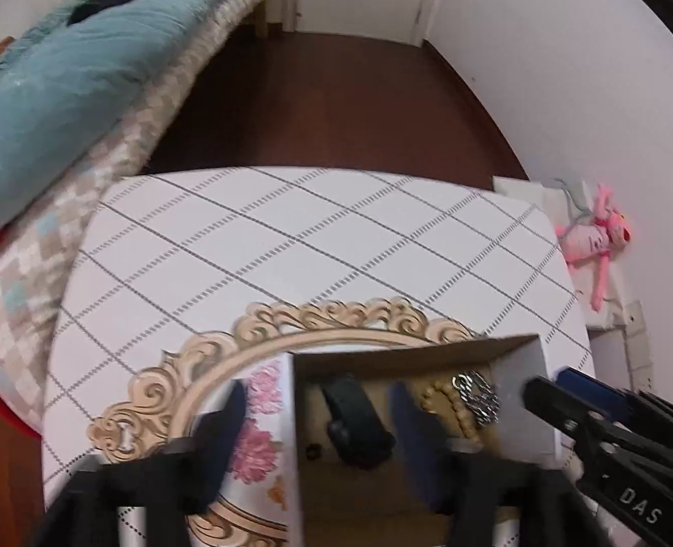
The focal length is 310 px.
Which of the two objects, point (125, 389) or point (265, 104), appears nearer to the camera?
point (125, 389)

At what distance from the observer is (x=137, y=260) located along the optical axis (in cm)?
23.8

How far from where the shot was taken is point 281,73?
4.048ft

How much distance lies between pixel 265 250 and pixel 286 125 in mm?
931

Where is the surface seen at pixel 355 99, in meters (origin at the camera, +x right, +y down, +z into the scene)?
(0.091, -0.741, 1.172)

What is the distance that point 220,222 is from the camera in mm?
267

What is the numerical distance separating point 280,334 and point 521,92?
1.28m

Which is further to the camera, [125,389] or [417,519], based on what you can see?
[125,389]

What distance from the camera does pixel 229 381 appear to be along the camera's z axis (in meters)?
0.20

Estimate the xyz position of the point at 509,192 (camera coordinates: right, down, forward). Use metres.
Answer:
(0.454, -0.221, 0.709)

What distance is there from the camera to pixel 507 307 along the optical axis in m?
0.27

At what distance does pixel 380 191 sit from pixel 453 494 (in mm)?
284

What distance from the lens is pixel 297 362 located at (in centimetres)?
16.3

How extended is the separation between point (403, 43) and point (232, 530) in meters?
2.44

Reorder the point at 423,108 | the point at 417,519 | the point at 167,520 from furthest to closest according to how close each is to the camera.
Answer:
the point at 423,108
the point at 417,519
the point at 167,520

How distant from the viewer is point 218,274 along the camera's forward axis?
24.2 centimetres

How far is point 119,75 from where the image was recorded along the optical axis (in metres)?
0.26
